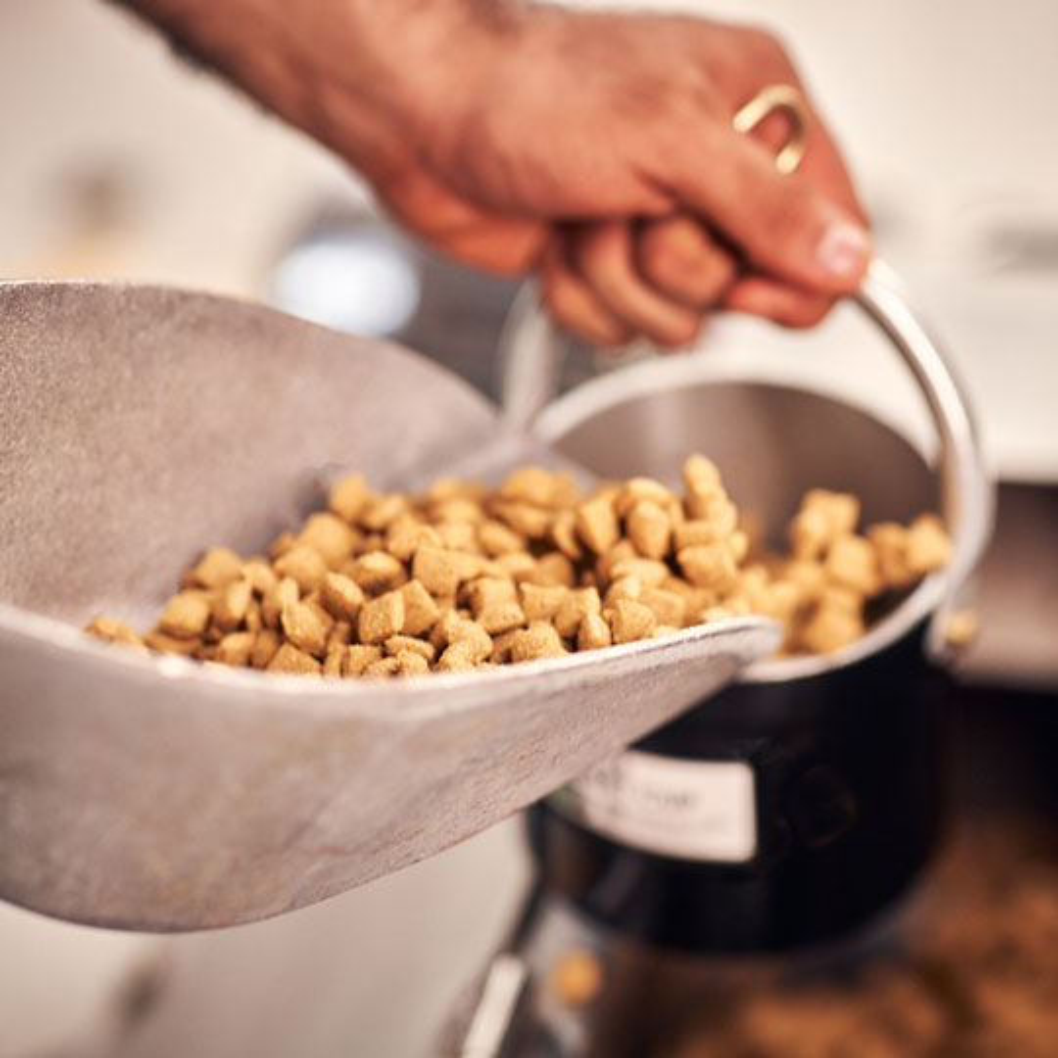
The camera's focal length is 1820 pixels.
> narrower than 4 centimeters, the gold ring? Return JSON.
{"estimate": true}
> narrower than 6 centimeters, the bucket wire handle at (876, 300)? Return JSON.
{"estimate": false}
> narrower than 3 centimeters, the kibble piece at (853, 565)? Return JSON.
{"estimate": true}
> Compute the depth of the metal bucket in camera coordinates. (in centimeters) No need to be exact. Return JSON.
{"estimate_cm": 44}
> how long is the metal bucket actually, not in the image
(in centimeters) No need to be exact. Return JSON.
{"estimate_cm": 18}
